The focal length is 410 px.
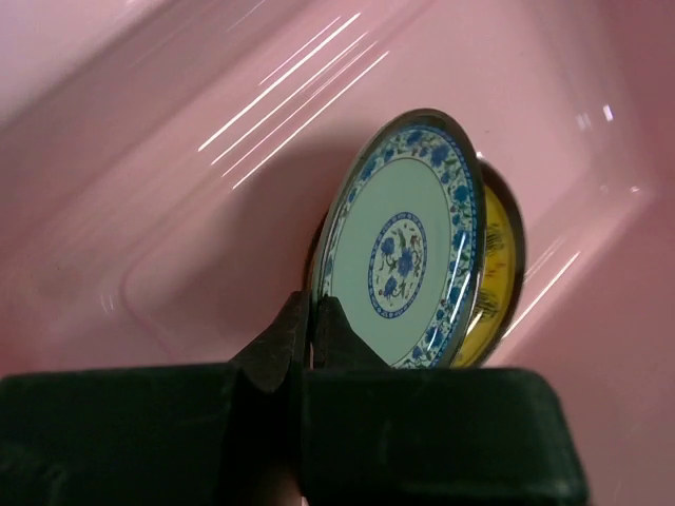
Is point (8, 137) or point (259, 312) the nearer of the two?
point (8, 137)

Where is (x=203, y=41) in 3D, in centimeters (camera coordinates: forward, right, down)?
(18.9, -6.4, -9.8)

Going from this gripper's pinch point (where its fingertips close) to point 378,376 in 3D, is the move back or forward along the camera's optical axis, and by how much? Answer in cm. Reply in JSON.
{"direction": "back", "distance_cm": 11.5}

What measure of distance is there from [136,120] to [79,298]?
8.7 centimetres

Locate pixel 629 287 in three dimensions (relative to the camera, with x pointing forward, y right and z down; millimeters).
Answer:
(296, 208, 25)

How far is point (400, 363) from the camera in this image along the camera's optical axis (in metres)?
0.194

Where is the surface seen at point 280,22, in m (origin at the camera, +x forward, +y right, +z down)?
(0.200, -0.030, -0.113)

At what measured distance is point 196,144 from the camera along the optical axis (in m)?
0.198

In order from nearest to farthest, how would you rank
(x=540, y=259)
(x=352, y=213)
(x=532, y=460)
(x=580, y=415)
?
(x=532, y=460)
(x=352, y=213)
(x=580, y=415)
(x=540, y=259)

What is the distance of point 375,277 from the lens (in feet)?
0.567

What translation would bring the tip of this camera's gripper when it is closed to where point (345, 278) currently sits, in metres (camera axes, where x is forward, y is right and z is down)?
(0.011, 0.008, -0.009)

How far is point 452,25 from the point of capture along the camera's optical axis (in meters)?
0.240

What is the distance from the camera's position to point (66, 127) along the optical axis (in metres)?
0.176

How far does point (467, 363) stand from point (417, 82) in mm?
177

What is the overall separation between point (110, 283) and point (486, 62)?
9.73 inches

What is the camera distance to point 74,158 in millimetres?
178

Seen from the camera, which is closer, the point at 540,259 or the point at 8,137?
the point at 8,137

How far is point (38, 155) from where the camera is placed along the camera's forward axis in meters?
0.174

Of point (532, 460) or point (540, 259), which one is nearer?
point (532, 460)

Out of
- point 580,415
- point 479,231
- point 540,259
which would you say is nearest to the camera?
point 479,231

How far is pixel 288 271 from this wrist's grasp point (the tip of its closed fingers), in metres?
0.085

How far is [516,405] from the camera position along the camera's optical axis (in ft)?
0.109

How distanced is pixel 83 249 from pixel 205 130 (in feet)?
0.257

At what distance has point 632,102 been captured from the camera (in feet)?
0.951

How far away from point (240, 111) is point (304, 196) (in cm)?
5.4

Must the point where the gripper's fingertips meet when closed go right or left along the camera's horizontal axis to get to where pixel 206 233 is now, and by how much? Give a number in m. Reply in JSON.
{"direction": "left", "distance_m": 0.062}
